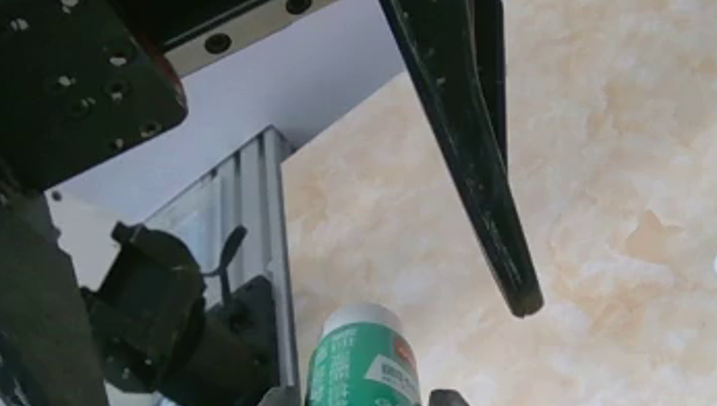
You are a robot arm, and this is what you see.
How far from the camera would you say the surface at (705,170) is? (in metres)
Approx. 0.482 metres.
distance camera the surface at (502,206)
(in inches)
Approx. 5.9 inches.
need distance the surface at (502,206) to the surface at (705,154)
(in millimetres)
Approx. 379 millimetres.
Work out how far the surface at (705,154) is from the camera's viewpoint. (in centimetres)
Approx. 49.0 centimetres.
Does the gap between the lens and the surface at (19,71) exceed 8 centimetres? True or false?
True.
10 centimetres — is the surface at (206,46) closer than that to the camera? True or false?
False.
